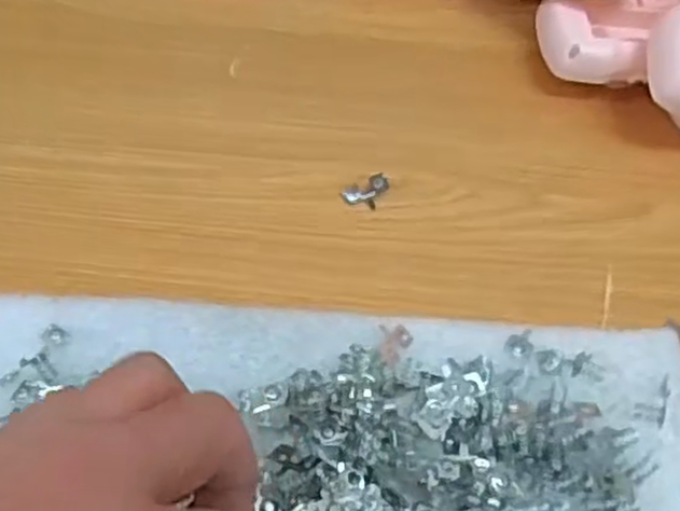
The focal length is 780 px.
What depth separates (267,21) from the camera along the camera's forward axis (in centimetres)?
41.4

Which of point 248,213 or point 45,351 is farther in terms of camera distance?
point 248,213

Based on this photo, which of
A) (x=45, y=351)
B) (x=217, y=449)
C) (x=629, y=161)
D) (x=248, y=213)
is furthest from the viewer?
(x=629, y=161)

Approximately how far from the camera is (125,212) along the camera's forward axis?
340 millimetres

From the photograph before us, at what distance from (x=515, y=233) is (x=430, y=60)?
0.357ft

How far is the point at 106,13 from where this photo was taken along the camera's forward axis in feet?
1.326

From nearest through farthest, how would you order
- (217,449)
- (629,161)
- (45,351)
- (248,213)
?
(217,449), (45,351), (248,213), (629,161)

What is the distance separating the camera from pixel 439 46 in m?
0.413

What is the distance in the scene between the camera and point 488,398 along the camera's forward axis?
29.7cm

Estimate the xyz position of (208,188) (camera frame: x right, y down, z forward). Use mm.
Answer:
(-61, -31, 355)

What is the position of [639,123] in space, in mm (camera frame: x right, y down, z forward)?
(148, -66, 403)

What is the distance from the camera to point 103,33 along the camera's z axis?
39.5 cm

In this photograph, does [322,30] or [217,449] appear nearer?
[217,449]

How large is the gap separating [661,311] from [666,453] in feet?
0.224

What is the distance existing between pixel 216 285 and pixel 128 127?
3.83 inches

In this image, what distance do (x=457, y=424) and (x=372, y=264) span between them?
3.31 inches

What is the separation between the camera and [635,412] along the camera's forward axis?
1.008 feet

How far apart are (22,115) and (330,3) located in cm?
17.7

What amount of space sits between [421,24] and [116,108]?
0.171m

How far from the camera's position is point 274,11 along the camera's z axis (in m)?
0.419

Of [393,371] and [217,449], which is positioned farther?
[393,371]

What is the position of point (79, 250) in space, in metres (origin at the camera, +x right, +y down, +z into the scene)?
(-0.112, -0.002, 0.325)

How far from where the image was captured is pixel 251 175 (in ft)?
1.188
